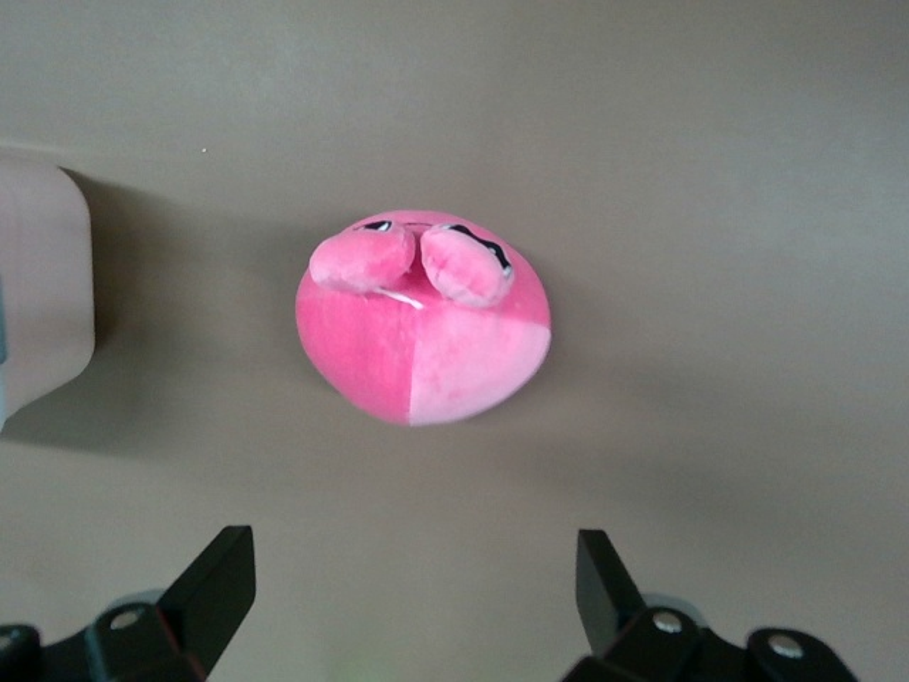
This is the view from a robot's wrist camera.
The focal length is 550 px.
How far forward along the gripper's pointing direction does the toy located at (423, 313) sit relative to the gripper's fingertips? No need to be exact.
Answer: 0.18m
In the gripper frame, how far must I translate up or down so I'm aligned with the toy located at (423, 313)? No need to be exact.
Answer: 0.06m up
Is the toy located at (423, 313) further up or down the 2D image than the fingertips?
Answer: up
